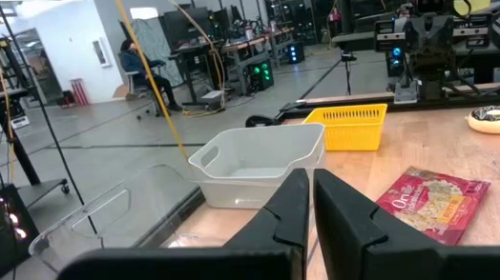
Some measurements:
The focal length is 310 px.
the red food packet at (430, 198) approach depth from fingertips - 231 millimetres.
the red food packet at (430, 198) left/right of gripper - Right.
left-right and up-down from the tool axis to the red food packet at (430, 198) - Right: 177 millimetres and down: 160 millimetres.
